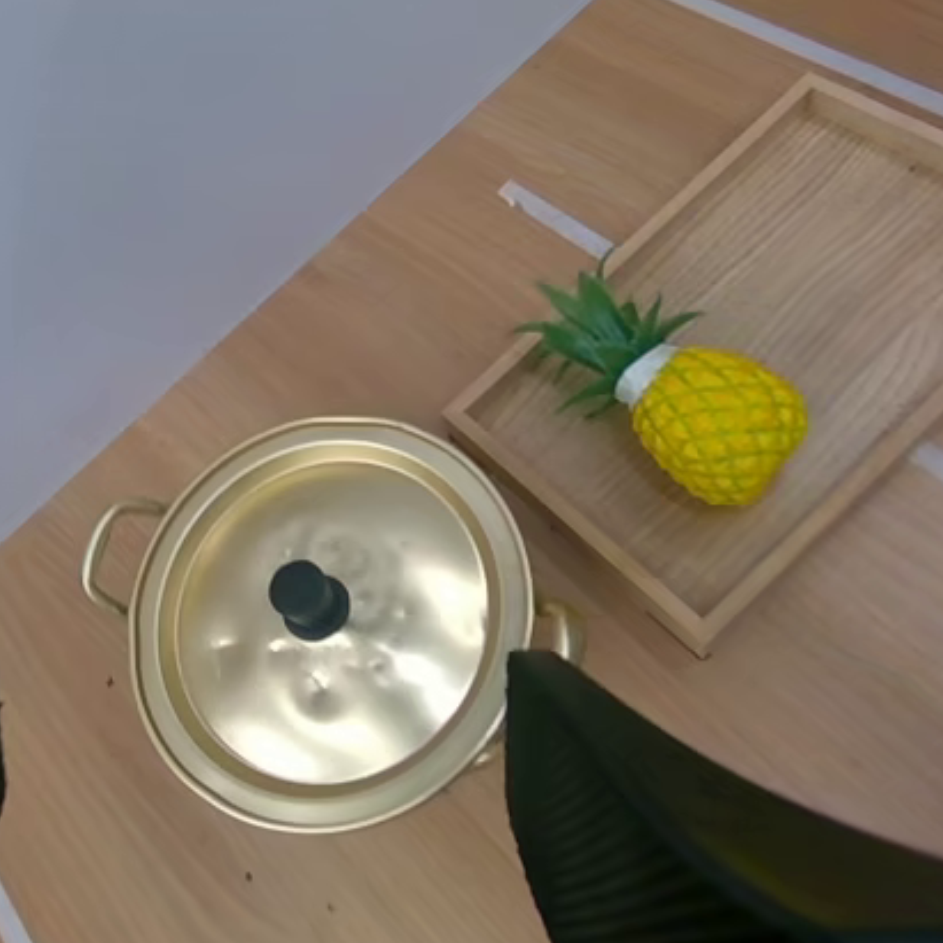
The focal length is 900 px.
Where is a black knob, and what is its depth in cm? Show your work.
Pixel: (306, 597)
Endpoints: (288, 565), (333, 633)
Apparent size = sqrt((333 - 288)^2 + (633 - 565)^2) = 82 px
Real size ≈ 3.3 cm
Depth = focal length * real size / apparent size = 900 * 3.3 / 82 = 36.2 cm
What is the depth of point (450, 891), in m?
0.373
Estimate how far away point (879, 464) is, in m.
0.368
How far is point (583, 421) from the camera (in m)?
0.432
